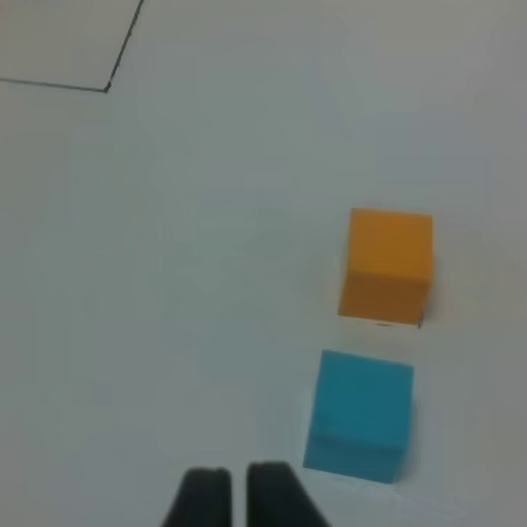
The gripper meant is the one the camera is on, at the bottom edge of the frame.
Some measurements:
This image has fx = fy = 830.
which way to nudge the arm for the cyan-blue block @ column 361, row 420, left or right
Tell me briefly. That's right.
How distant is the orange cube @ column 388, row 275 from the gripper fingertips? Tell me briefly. Around 29 cm, I'd say.
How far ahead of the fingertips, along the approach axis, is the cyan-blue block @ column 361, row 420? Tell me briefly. It's 21 cm.
